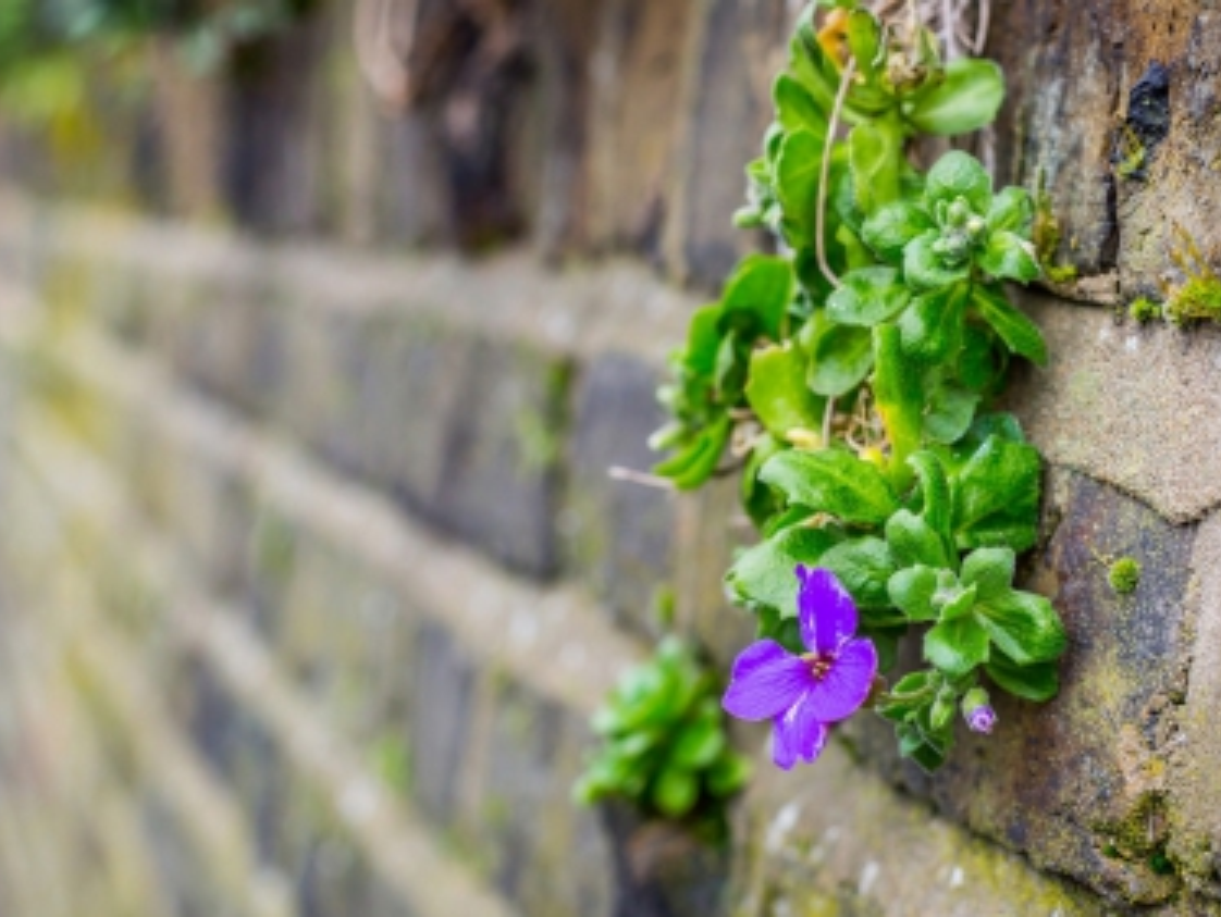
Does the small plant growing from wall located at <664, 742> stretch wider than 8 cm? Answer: No
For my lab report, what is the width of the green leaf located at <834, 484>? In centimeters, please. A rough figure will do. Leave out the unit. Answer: 1
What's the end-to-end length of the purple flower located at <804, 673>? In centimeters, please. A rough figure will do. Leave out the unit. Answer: 3
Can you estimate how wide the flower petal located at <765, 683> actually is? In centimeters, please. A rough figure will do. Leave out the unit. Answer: 1
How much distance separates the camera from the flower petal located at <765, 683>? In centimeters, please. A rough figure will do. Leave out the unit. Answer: 39
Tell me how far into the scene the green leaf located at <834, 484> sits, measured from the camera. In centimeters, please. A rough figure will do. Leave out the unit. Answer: 40
